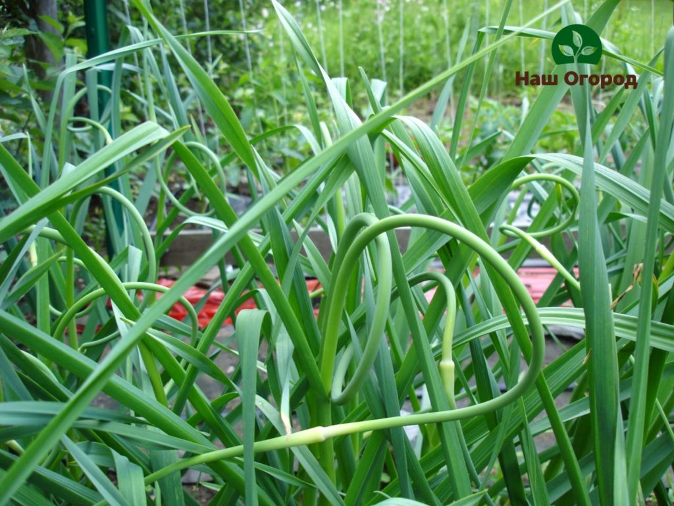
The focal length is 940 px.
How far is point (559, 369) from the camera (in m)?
0.563
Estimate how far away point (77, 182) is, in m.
0.447
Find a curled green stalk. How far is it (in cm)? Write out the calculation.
Pixel: (417, 417)
Endpoints: (145, 481), (517, 277)
Size in the image = √((517 − 145)² + (481 − 277)²) = 424 px
Actual size ≈ 20.0 cm
Depth = focal length × actual size / size in the image = 940 × 20.0 / 424 = 44.3 cm
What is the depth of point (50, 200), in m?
0.439
